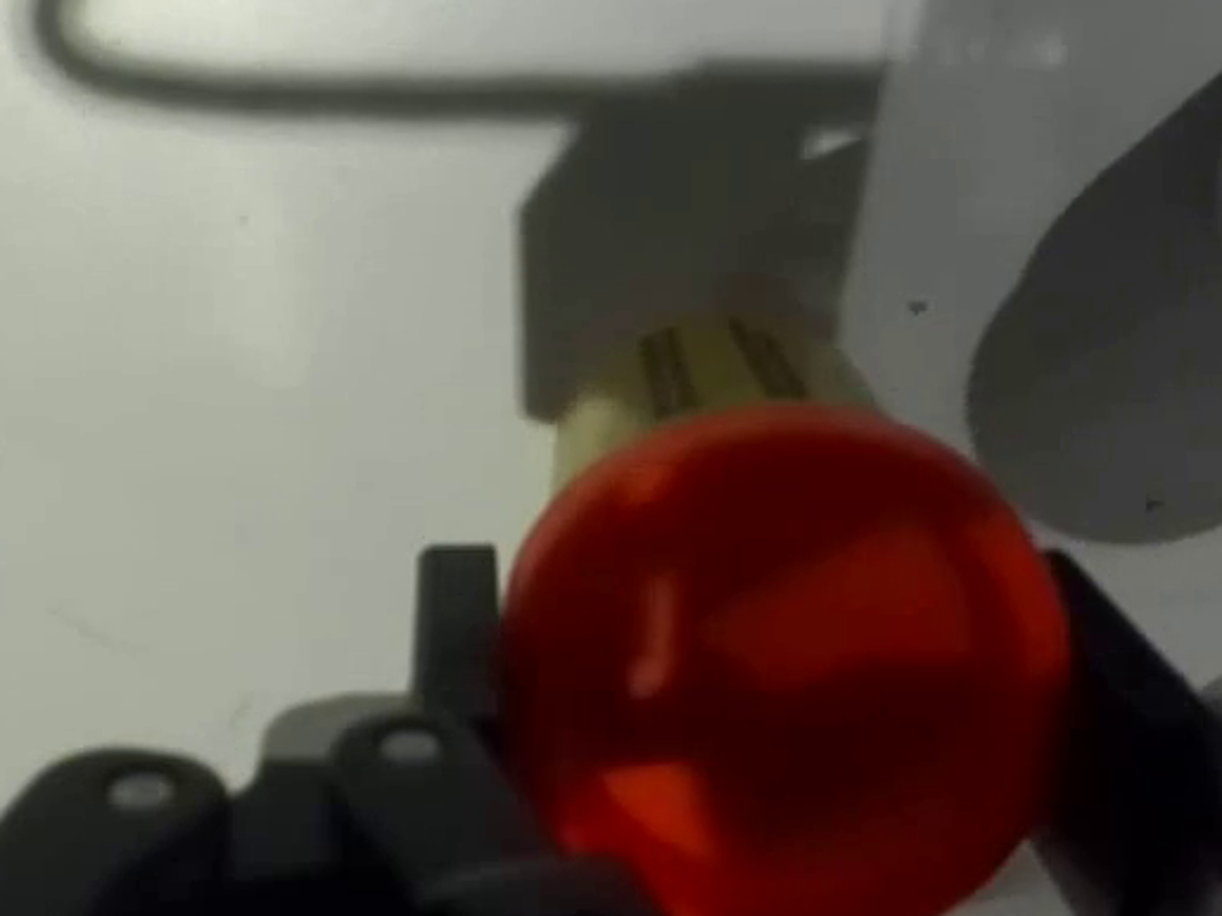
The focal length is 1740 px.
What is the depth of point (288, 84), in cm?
20.0
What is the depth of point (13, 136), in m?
0.206
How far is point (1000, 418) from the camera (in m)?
0.208
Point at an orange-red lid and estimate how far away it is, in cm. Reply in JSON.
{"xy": [788, 622], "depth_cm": 14.2}
